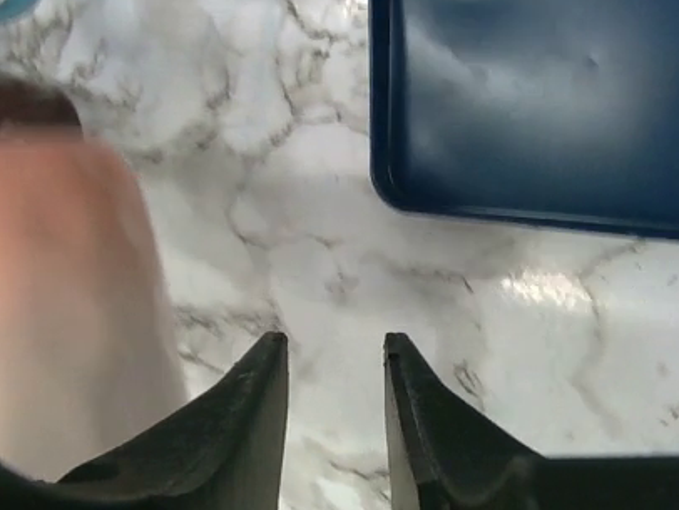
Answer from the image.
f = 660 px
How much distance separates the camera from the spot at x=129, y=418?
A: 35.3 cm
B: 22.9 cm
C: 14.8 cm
C

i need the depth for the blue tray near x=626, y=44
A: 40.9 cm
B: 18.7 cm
B

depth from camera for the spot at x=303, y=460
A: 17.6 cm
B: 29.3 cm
B

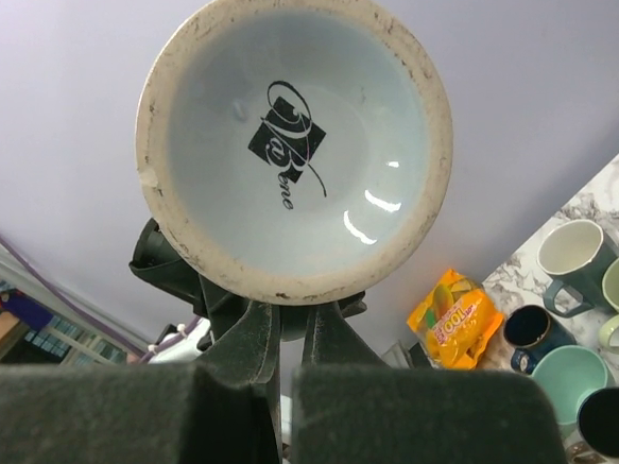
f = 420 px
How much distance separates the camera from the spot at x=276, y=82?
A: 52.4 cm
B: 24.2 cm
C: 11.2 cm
C

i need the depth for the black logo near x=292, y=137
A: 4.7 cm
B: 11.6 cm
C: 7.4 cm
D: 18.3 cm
B

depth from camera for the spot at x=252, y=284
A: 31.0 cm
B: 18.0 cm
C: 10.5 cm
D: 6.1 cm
C

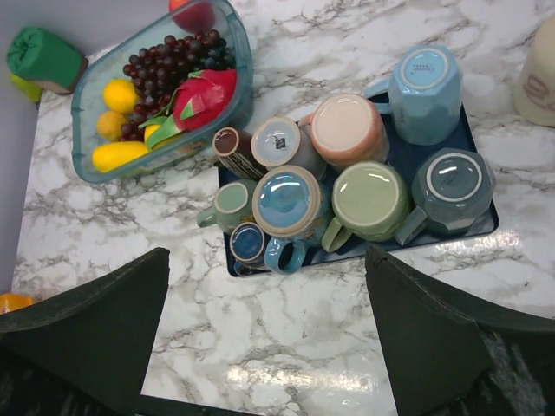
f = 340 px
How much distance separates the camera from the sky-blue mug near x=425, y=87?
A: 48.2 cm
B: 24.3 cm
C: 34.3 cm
C

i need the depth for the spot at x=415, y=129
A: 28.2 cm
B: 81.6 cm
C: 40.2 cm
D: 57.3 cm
C

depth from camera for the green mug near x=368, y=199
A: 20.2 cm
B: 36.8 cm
B

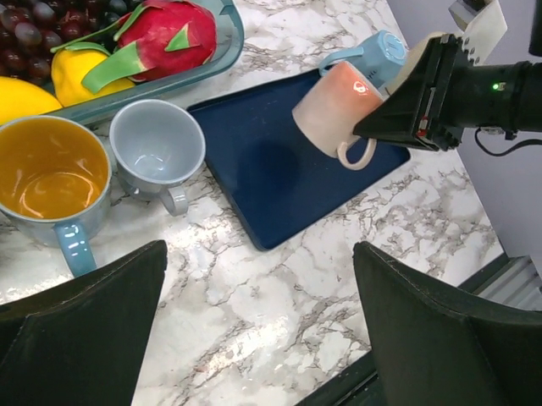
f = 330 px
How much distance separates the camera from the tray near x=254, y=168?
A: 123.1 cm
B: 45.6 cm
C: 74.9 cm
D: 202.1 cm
B

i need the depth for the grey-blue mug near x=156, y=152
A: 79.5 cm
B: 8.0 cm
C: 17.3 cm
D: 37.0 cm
D

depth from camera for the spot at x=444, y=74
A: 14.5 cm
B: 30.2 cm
B

